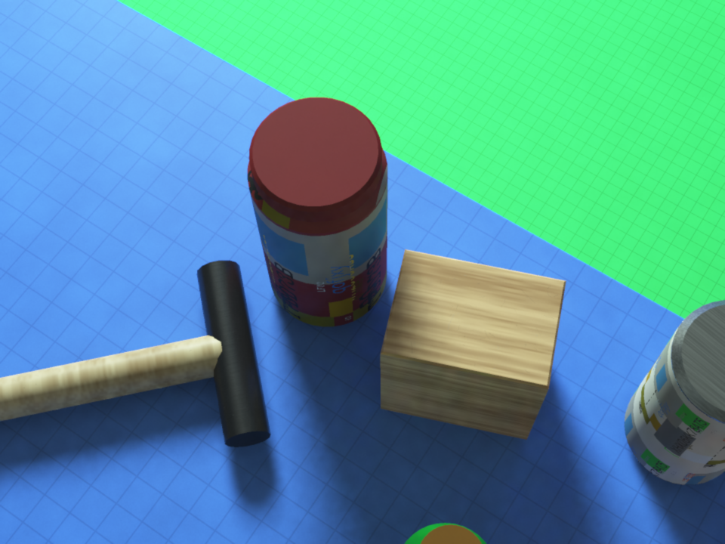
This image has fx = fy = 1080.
Checking: how far is the jar at 321,208 from my camera right now (m)? A rough figure will do. 0.53 metres
Depth reading at the block at 470,344 (m)? A rough figure will do. 0.56 metres
How much farther than the hammer at 166,366 is point 581,191 from the camera (m)? A rough figure will do. 1.00 metres
Let me know the depth of point 482,44. Answer in m. A rough figure will do. 1.74 metres
How far does the camera sit from point 132,371 (m)? A rough figure will do. 0.63 metres
